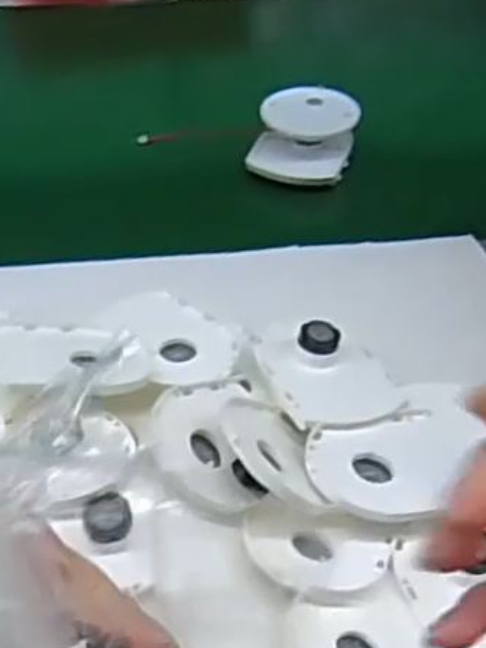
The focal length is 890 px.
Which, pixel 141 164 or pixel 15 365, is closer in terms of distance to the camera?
pixel 15 365

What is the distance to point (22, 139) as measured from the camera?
2.494 ft

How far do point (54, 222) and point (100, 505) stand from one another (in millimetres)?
479

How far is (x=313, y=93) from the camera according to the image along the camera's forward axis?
62.3cm

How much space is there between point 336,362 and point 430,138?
58.1 cm

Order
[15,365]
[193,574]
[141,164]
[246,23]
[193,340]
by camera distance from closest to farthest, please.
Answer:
[193,574] → [15,365] → [193,340] → [141,164] → [246,23]

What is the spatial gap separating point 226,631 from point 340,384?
0.14 metres

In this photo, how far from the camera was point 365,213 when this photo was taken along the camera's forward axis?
0.97 m

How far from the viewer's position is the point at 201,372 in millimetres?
414

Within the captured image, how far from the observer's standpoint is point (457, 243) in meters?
0.55

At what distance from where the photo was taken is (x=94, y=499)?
34.3cm

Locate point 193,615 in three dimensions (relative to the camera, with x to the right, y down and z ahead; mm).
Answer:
(-19, 110, 329)

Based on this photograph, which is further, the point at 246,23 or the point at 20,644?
the point at 246,23

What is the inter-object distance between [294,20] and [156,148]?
0.735 ft

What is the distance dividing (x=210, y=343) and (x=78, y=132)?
0.41 metres

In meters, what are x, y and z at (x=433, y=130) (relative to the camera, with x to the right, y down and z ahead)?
(0.194, -0.198, 0.948)

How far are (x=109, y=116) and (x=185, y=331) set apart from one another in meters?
0.51

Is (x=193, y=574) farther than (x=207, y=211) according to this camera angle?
No

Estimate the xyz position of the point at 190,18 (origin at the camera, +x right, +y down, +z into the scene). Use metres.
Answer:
(-0.053, -0.300, 0.887)

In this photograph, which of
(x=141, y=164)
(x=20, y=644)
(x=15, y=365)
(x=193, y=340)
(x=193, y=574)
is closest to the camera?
(x=20, y=644)

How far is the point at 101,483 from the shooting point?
0.35 meters

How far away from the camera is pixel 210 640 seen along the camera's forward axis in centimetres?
32.6

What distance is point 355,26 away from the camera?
913mm
